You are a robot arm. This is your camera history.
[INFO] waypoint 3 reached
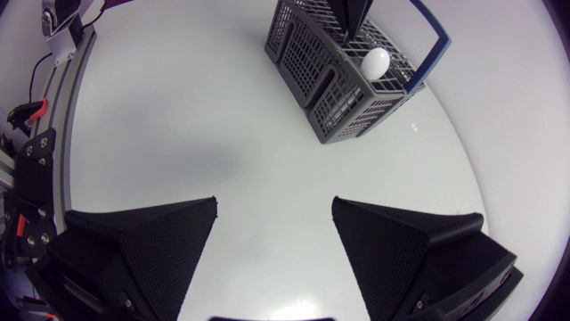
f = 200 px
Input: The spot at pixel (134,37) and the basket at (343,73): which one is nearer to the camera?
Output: The basket at (343,73).
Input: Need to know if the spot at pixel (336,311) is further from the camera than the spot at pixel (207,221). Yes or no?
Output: Yes.
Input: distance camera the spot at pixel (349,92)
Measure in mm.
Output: Around 203 millimeters.
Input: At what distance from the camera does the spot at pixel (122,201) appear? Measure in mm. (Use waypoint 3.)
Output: Around 175 millimeters.
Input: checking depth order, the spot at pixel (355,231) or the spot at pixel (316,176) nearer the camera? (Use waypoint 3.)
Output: The spot at pixel (355,231).
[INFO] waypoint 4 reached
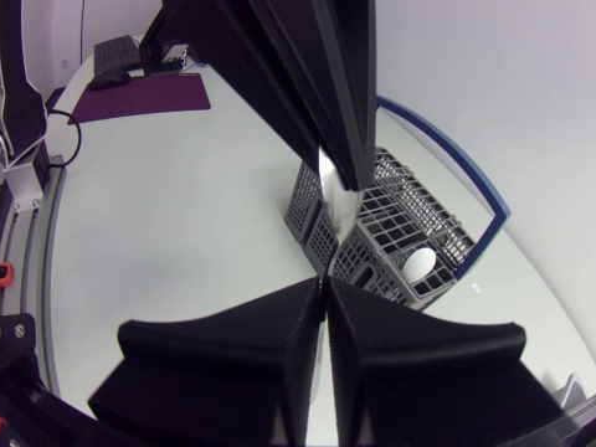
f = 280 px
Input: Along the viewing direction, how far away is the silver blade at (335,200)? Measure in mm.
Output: Around 78 millimeters.
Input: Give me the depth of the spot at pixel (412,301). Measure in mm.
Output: Around 227 millimeters.
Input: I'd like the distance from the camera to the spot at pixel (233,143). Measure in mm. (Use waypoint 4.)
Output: Around 516 millimeters.
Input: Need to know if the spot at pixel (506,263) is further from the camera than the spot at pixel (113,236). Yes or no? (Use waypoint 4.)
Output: Yes.
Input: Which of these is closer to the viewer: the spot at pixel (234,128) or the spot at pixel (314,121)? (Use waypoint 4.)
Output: The spot at pixel (314,121).
